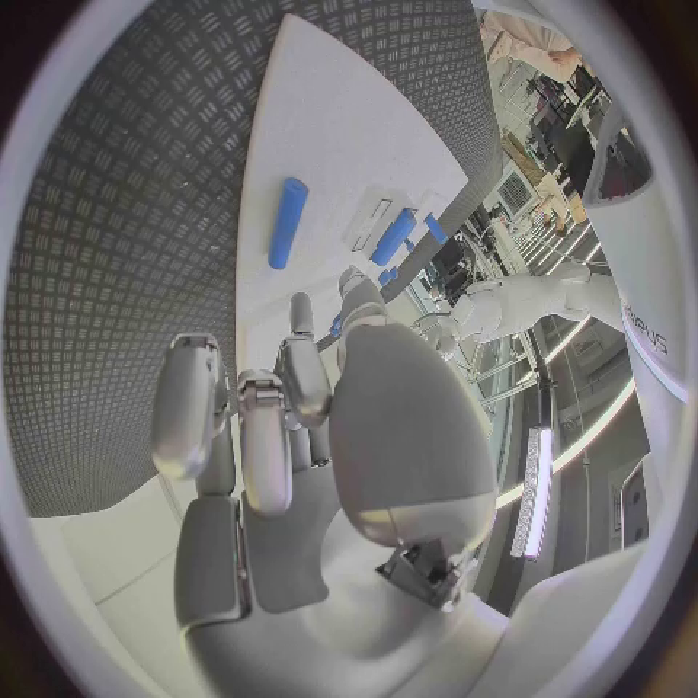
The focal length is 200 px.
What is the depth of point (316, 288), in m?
0.237
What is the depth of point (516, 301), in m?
0.327
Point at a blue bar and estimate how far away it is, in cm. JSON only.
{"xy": [294, 195], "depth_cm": 9.1}
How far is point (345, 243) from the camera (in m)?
0.196
